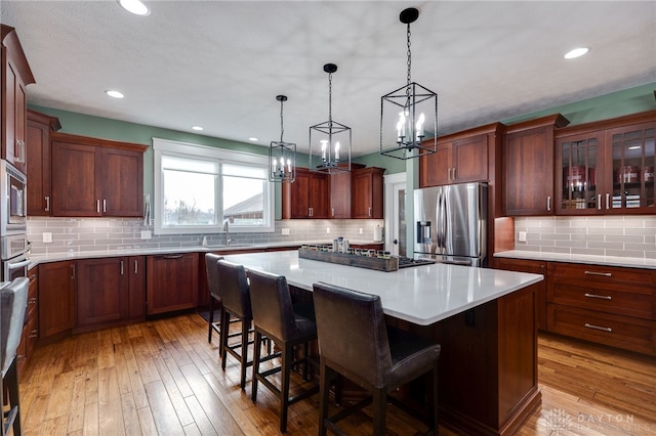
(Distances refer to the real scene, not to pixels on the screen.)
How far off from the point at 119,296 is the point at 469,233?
425 centimetres

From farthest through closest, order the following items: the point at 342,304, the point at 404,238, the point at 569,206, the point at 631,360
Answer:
the point at 404,238 > the point at 569,206 > the point at 631,360 > the point at 342,304

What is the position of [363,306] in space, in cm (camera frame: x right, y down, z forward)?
(15, 38, 136)

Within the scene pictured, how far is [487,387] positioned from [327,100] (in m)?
2.98

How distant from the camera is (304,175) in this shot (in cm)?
586

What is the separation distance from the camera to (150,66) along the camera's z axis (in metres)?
2.71

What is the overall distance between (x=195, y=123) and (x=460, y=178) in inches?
143

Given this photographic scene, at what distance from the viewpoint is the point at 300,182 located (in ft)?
19.0

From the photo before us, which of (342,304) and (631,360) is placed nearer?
(342,304)

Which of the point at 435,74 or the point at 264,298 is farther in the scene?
the point at 435,74

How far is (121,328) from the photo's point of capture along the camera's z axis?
3.74 m

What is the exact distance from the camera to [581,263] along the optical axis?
10.2 feet

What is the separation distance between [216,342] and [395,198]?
391 cm

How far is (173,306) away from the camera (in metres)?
4.08

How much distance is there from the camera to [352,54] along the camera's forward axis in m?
2.53

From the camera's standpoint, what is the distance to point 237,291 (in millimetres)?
2367

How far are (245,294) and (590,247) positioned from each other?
12.3ft

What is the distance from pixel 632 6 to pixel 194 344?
14.4ft

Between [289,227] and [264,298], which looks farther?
[289,227]

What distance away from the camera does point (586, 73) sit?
288 cm

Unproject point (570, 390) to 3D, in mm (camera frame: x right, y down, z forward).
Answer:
(1794, 1278, 2328)

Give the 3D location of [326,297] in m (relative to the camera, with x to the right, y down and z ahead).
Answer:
(-0.01, 0.39, 1.53)

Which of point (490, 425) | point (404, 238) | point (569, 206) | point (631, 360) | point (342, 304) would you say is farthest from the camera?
point (404, 238)
